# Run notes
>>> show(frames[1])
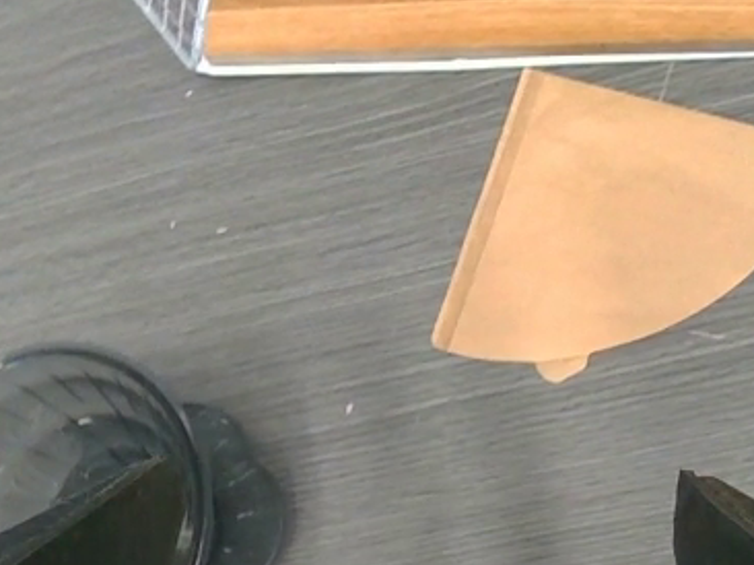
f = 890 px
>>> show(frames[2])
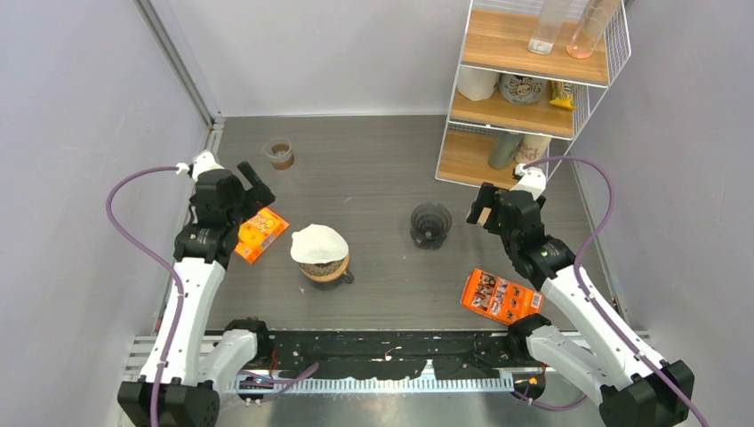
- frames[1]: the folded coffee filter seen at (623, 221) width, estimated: 10 cm
